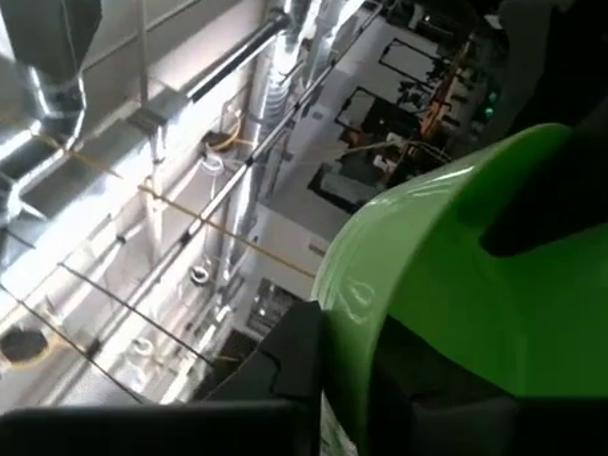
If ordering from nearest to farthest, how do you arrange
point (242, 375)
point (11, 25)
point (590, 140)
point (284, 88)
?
point (242, 375) < point (590, 140) < point (11, 25) < point (284, 88)

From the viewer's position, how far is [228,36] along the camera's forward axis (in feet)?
12.00

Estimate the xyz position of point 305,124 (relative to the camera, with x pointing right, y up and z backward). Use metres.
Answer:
(0.007, 1.122, -4.689)

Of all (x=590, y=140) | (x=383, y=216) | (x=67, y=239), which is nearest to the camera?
(x=383, y=216)

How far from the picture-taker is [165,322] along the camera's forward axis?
14.338 feet

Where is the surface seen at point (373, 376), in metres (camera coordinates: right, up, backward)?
(0.012, -0.025, -0.073)

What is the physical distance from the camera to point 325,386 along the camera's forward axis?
88 mm

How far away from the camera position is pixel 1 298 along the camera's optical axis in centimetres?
260.7

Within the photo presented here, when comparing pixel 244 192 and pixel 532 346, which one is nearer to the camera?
pixel 532 346

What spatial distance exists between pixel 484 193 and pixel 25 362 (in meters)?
3.78

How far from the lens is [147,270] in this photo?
13.815 ft

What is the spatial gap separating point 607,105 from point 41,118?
8.337ft

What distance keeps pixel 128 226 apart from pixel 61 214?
42.67 inches

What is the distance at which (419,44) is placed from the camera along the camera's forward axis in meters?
4.67

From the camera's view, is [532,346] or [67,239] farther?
[67,239]

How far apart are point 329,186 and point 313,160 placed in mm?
338

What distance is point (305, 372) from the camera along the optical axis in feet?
0.22

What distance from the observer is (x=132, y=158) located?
2.86m

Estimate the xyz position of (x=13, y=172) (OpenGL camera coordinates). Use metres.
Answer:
(-1.455, 0.280, -2.080)

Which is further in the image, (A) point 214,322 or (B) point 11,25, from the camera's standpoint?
(A) point 214,322

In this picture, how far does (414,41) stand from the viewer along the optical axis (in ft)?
15.35

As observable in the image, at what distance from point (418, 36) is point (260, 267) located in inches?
118.45

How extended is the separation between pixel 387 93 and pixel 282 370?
4.88 metres
